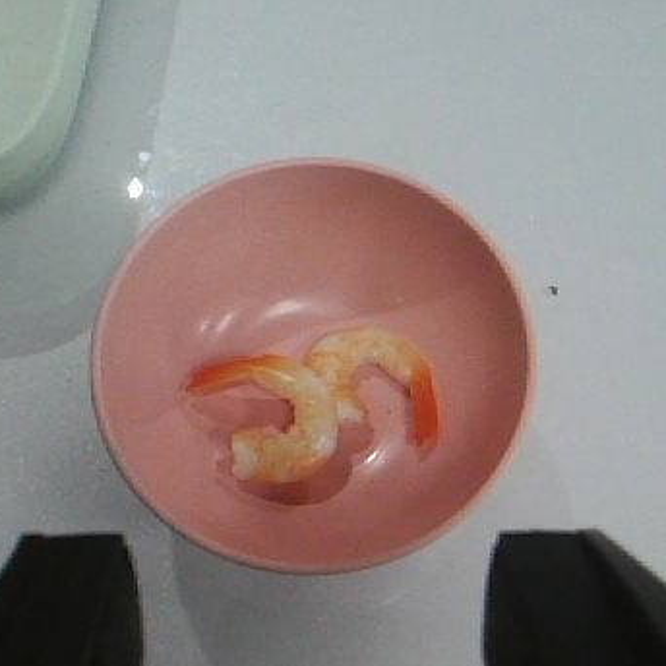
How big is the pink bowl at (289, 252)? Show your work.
Real span ≈ 13.5 cm
Edges: (162, 516), (463, 214)
Apparent span = √((463 − 162)² + (516 − 214)²) = 426 px
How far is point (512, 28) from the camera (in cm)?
40.5
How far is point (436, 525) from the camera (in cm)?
27.2
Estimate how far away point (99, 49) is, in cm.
40.9
